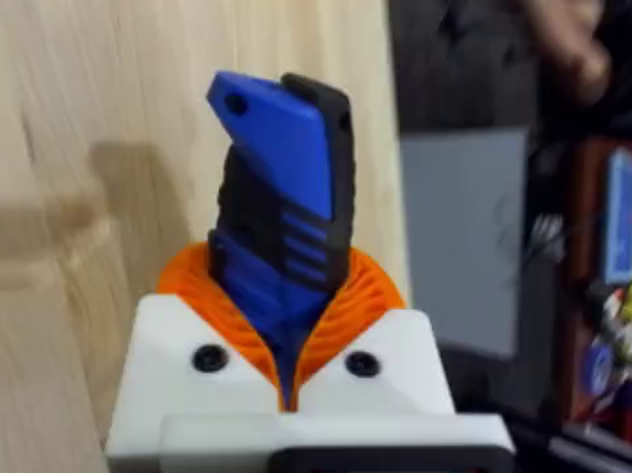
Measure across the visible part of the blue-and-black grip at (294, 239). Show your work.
True size ~ 4.7 cm
Edges: (208, 240), (349, 239)
Size in the image = sqrt((349 - 208)**2 + (240 - 239)**2) = 141 px
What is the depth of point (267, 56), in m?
0.357
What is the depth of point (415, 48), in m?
1.914
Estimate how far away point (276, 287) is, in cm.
15.7
